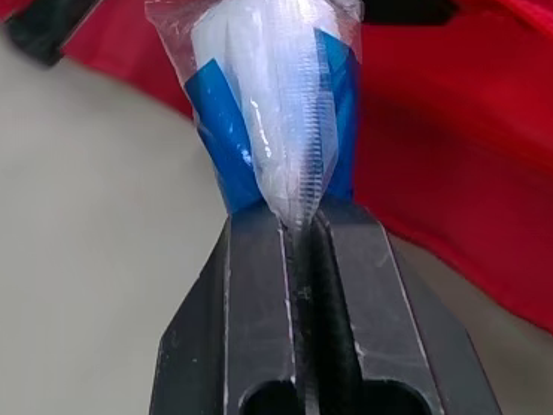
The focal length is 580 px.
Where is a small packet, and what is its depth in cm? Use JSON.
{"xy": [275, 79], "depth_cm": 9.7}
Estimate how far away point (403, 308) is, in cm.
6.5
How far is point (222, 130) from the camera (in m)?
0.100
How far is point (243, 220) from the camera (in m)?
0.083
